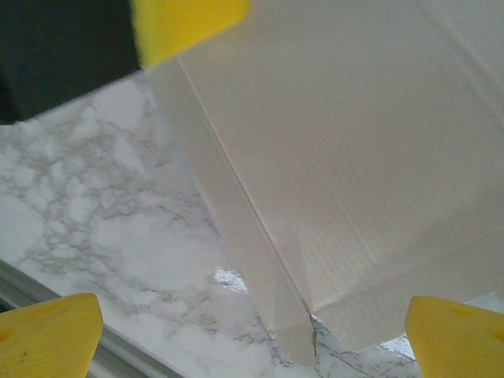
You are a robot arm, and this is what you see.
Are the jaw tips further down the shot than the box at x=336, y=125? Yes.
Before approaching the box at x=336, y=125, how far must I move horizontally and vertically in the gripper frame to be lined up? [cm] It's 4 cm to the right and 3 cm up.
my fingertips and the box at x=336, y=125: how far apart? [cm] About 11 cm from the box at x=336, y=125.
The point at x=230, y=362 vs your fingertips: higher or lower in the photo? The point at x=230, y=362 is lower in the photo.
